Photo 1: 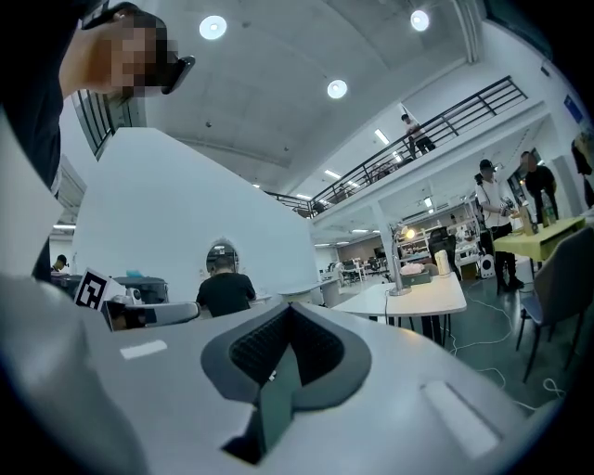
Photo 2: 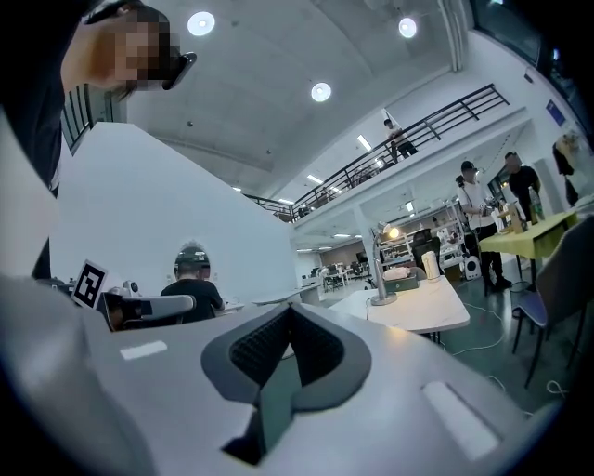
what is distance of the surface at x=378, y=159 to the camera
Roughly 10.4 ft.
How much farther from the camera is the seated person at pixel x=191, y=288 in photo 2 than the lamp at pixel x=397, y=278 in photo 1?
0.4 ft.
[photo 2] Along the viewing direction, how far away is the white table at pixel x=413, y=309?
Roughly 1.4 ft.
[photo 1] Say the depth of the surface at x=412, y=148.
Roughly 8.4 ft.
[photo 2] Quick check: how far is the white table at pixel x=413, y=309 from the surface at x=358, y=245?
Roughly 25.3 ft.
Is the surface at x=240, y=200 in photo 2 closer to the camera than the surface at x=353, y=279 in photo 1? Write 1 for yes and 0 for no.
1
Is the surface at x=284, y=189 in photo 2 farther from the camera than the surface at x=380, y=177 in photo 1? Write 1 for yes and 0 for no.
1
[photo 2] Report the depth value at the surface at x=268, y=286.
Roughly 7.1 ft.
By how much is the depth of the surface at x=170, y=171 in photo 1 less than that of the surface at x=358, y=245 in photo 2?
19.3 ft.
